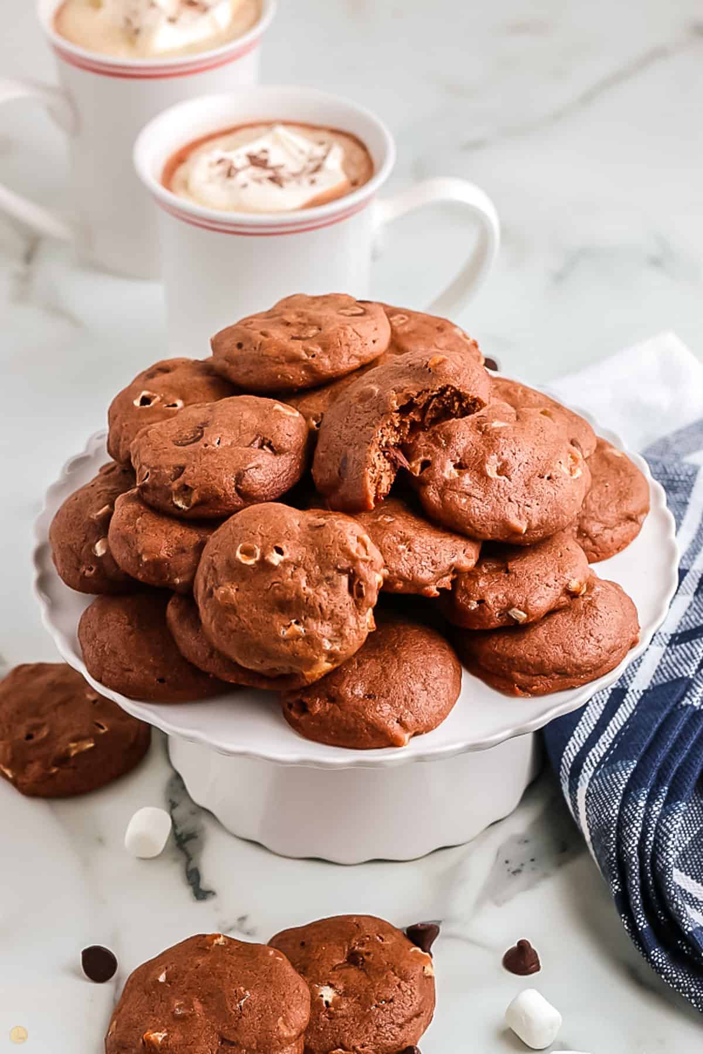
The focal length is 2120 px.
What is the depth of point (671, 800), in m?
0.746
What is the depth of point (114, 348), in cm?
97.8
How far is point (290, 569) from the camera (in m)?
0.647
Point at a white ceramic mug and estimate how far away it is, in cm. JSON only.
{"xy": [286, 240], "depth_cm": 86.2}
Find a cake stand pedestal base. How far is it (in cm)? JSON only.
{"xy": [358, 800], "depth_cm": 73.1}
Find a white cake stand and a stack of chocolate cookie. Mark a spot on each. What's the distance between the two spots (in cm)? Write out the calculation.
White cake stand: pixel (346, 780), depth ≈ 72.4 cm
Stack of chocolate cookie: pixel (346, 526), depth ≈ 65.0 cm
Offset across the image ≈ 8.7 cm
Depth offset = 72.4 − 65.0 = 7.4 cm
Total distance = √(offset across the image² + depth offset²) = √(8.7² + 7.4²) = 11.4 cm
